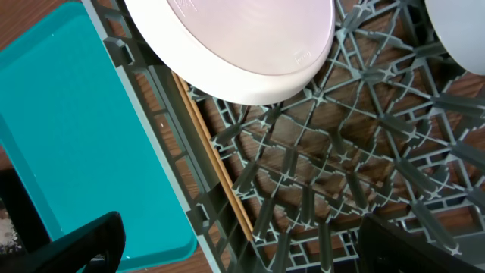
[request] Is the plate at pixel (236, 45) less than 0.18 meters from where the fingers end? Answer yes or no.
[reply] Yes.
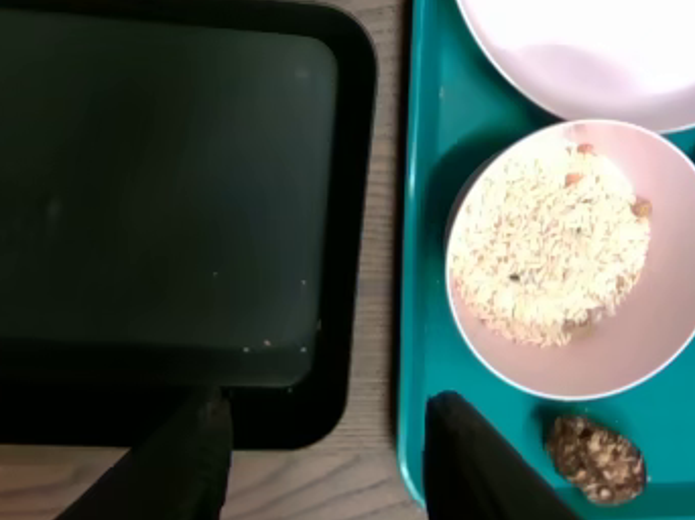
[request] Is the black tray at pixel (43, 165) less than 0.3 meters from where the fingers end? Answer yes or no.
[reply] Yes.
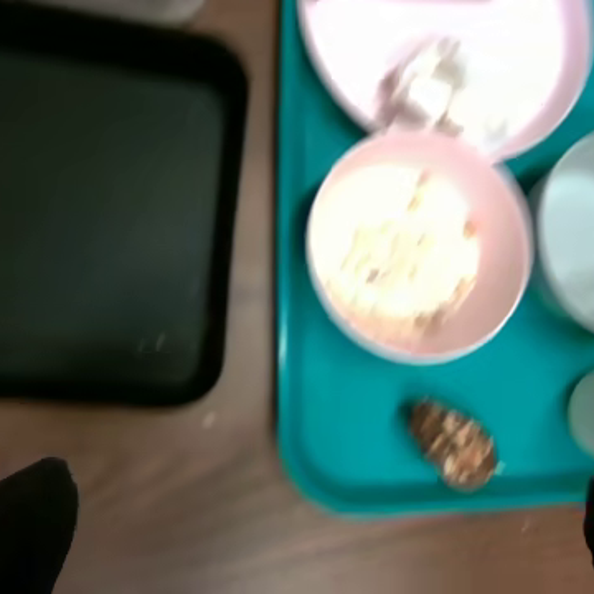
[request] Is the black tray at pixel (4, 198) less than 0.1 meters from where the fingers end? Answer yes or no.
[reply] No.
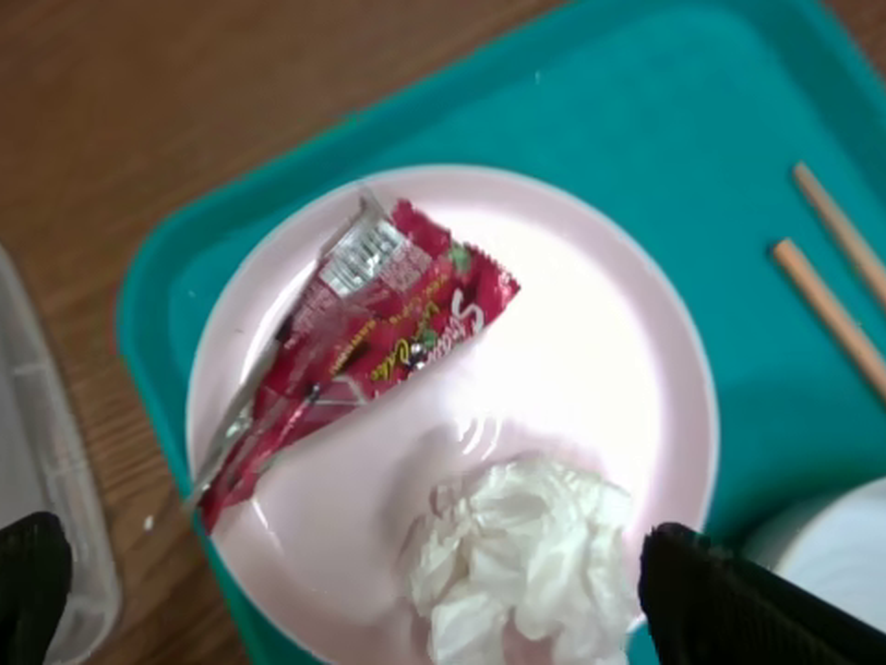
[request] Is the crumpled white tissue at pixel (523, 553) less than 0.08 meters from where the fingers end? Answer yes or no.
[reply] No.
